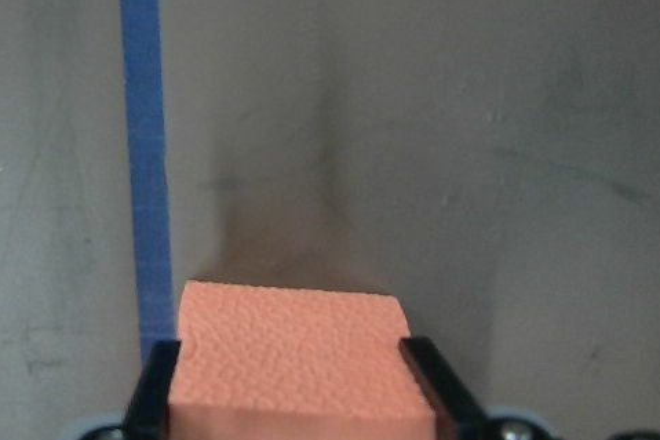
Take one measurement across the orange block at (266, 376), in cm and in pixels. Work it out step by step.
True size ~ 5.2 cm
Edge pixels: (175, 376), (411, 376)
Apparent size = 411 - 175 = 236 px
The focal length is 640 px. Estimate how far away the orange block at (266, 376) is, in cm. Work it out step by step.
Distance = focal length * true size / apparent size = 640 * 5.2 / 236 = 14.1 cm
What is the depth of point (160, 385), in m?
0.133
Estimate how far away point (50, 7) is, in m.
0.167
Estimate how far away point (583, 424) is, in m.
0.188
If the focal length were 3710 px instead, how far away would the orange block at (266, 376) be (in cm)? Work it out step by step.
Distance = focal length * true size / apparent size = 3710 * 5.2 / 236 = 81.7 cm
